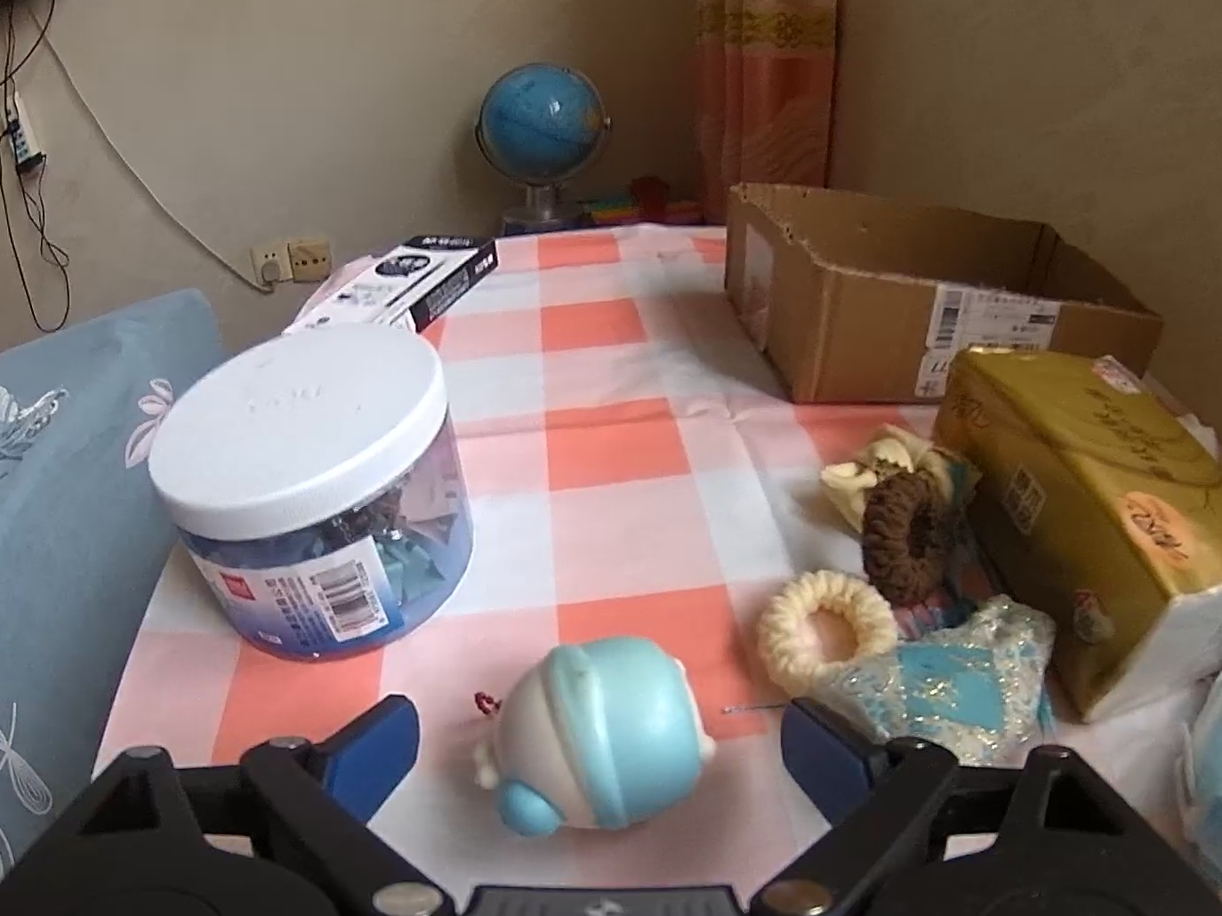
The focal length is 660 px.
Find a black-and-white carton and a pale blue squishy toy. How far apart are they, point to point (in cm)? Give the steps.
Black-and-white carton: at (414, 285), depth ≈ 35.9 cm
Pale blue squishy toy: at (601, 747), depth ≈ 13.3 cm
Gap across the image ≈ 22.7 cm
Depth gap = 35.9 - 13.3 = 22.6 cm
Straight-line distance = √(gap across the image² + depth gap²) = √(22.7² + 22.6²) = 32.0 cm
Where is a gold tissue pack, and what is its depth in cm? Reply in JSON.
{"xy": [1108, 502], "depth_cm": 15.3}
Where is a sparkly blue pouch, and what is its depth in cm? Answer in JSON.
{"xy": [966, 689], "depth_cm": 14.8}
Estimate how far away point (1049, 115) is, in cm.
36.4
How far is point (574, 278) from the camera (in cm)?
39.7
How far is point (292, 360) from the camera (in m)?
0.199
